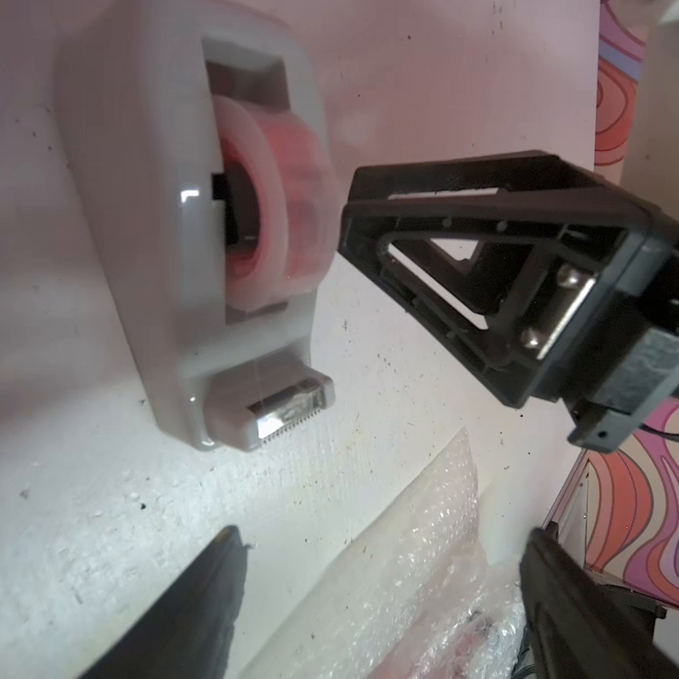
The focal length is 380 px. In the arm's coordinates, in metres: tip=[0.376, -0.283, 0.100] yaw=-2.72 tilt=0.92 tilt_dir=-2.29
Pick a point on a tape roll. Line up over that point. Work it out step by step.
Tape roll: pixel (268, 140)
Going straight down, the gripper lands at: (215, 454)
Error right in the picture ~ -0.012 m, ignoring height (the point only appears right of the landing spot because of the viewpoint)
Error up in the picture ~ 0.092 m
Picture right, in the arm's axes = (cos(yaw), sin(yaw)) = (cos(-2.72), sin(-2.72)) = (-0.912, -0.409)
Picture up, in the arm's axes = (-sin(yaw), cos(yaw)) = (0.409, -0.912)
Move = error right * picture right + error up * picture up = -0.012 * (-0.912, -0.409) + 0.092 * (0.409, -0.912) = (0.049, -0.079) m
Goal = tip + move = (0.376, -0.283) + (0.049, -0.079) = (0.425, -0.362) m
Distance to move = sqrt(0.049**2 + (-0.079)**2) = 0.093 m
Lined up to begin with (within 0.02 m)? 0.093 >= 0.02, so no
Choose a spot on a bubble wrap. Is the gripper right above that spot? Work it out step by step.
Bubble wrap: pixel (403, 585)
Going straight down, the gripper lands at: (215, 454)
Error right in the picture ~ 0.125 m
Error up in the picture ~ -0.131 m
Picture right, in the arm's axes = (cos(yaw), sin(yaw)) = (cos(-2.72), sin(-2.72)) = (-0.912, -0.409)
Picture up, in the arm's axes = (-sin(yaw), cos(yaw)) = (0.409, -0.912)
Move = error right * picture right + error up * picture up = 0.125 * (-0.912, -0.409) + (-0.131) * (0.409, -0.912) = (-0.168, 0.068) m
Goal = tip + move = (0.376, -0.283) + (-0.168, 0.068) = (0.208, -0.215) m
Distance to move = sqrt((-0.168)**2 + 0.068**2) = 0.181 m
Lined up (within 0.02 m)? 0.181 >= 0.02, so no
